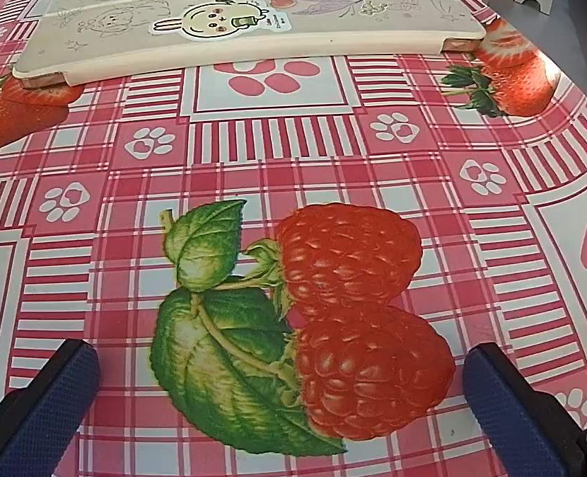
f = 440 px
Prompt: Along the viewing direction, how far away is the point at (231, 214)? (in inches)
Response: Around 5.5 in

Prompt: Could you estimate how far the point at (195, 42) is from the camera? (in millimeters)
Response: Around 178 mm

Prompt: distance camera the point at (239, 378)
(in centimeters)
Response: Around 11.0 cm

